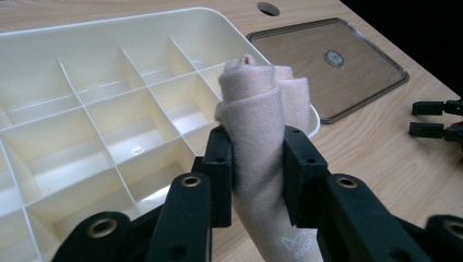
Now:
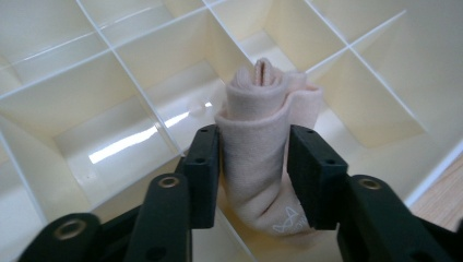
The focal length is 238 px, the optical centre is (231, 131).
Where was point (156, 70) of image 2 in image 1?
[111, 121]
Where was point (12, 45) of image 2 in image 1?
[13, 99]
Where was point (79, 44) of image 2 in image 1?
[60, 101]
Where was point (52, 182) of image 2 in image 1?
[26, 184]
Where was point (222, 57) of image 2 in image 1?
[156, 115]
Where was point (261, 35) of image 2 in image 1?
[189, 104]
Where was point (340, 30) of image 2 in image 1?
hidden
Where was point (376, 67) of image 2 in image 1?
hidden
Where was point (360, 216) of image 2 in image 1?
on the gripper
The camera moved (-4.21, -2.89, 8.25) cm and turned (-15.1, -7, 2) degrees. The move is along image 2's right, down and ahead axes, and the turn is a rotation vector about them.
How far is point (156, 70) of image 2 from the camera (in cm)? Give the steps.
In image 1: (111, 121)
Lens distortion: small
Corrected for the turn = (111, 121) rotated by (15.1, 7, -2) degrees = (140, 62)
Parallax in x = 140 − 156 = -16 px
Pixels from centre = 140 − 231 = -91 px
Depth = (focal length × move right − pixels from centre × move ahead) / parallax = (238 × (-4.21) − (-91) × 8.25) / (-16) = (-1001.98 − (-750.75)) / (-16) = -251.23 / (-16) = 15.7 cm
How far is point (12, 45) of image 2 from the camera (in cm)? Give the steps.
In image 1: (13, 99)
Lens distortion: small
Corrected for the turn = (13, 99) rotated by (15.1, 7, -2) degrees = (48, 45)
Parallax in x = 48 − 12 = 36 px
Pixels from centre = 48 − 231 = -183 px
Depth = (focal length × move right − pixels from centre × move ahead) / parallax = (238 × (-4.21) − (-183) × 8.25) / 36 = (-1001.98 − (-1509.75)) / 36 = 507.77 / 36 = 14.1 cm
